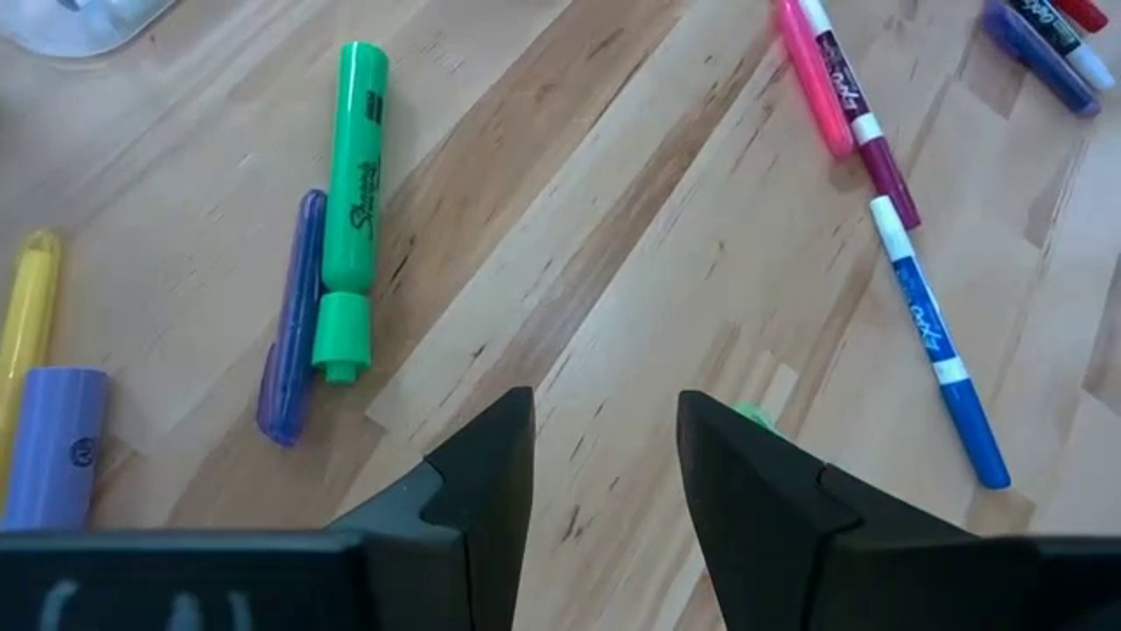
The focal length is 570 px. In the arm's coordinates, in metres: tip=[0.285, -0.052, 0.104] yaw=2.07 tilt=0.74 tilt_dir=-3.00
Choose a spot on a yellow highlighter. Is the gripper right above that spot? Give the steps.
Yellow highlighter: at (41, 253)
Going straight down, the gripper lands at: (509, 467)
Error right in the picture ~ -0.153 m
Error up in the picture ~ 0.062 m
Picture right, in the arm's axes = (cos(yaw), sin(yaw)) = (cos(2.07), sin(2.07)) = (-0.479, 0.878)
Picture up, in the arm's axes = (-sin(yaw), cos(yaw)) = (-0.878, -0.479)
Move = error right * picture right + error up * picture up = -0.153 * (-0.479, 0.878) + 0.062 * (-0.878, -0.479) = (0.019, -0.164) m
Target = tip + move = (0.285, -0.052) + (0.019, -0.164) = (0.304, -0.216) m
Distance to move = sqrt(0.019**2 + (-0.164)**2) = 0.165 m
Lined up (within 0.02 m)? 0.165 >= 0.02, so no
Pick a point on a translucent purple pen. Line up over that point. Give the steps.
Translucent purple pen: at (286, 379)
Going straight down, the gripper lands at: (509, 467)
Error right in the picture ~ -0.075 m
Error up in the picture ~ 0.025 m
Picture right, in the arm's axes = (cos(yaw), sin(yaw)) = (cos(2.07), sin(2.07)) = (-0.479, 0.878)
Picture up, in the arm's axes = (-sin(yaw), cos(yaw)) = (-0.878, -0.479)
Move = error right * picture right + error up * picture up = -0.075 * (-0.479, 0.878) + 0.025 * (-0.878, -0.479) = (0.014, -0.078) m
Target = tip + move = (0.285, -0.052) + (0.014, -0.078) = (0.299, -0.130) m
Distance to move = sqrt(0.014**2 + (-0.078)**2) = 0.079 m
Lined up before moving (within 0.02 m)? 0.079 >= 0.02, so no
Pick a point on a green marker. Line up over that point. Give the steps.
Green marker: at (340, 356)
Going straight down, the gripper lands at: (509, 467)
Error right in the picture ~ -0.059 m
Error up in the picture ~ 0.031 m
Picture right, in the arm's axes = (cos(yaw), sin(yaw)) = (cos(2.07), sin(2.07)) = (-0.479, 0.878)
Picture up, in the arm's axes = (-sin(yaw), cos(yaw)) = (-0.878, -0.479)
Move = error right * picture right + error up * picture up = -0.059 * (-0.479, 0.878) + 0.031 * (-0.878, -0.479) = (0.001, -0.067) m
Target = tip + move = (0.285, -0.052) + (0.001, -0.067) = (0.286, -0.119) m
Distance to move = sqrt(0.001**2 + (-0.067)**2) = 0.067 m
Lined up before moving (within 0.02 m)? 0.067 >= 0.02, so no
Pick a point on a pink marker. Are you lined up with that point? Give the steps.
Pink marker: at (815, 81)
Going straight down, the gripper lands at: (509, 467)
Error right in the picture ~ 0.139 m
Error up in the picture ~ 0.183 m
Picture right, in the arm's axes = (cos(yaw), sin(yaw)) = (cos(2.07), sin(2.07)) = (-0.479, 0.878)
Picture up, in the arm's axes = (-sin(yaw), cos(yaw)) = (-0.878, -0.479)
Move = error right * picture right + error up * picture up = 0.139 * (-0.479, 0.878) + 0.183 * (-0.878, -0.479) = (-0.227, 0.034) m
Target = tip + move = (0.285, -0.052) + (-0.227, 0.034) = (0.058, -0.018) m
Distance to move = sqrt((-0.227)**2 + 0.034**2) = 0.230 m
Lined up (within 0.02 m)? 0.230 >= 0.02, so no
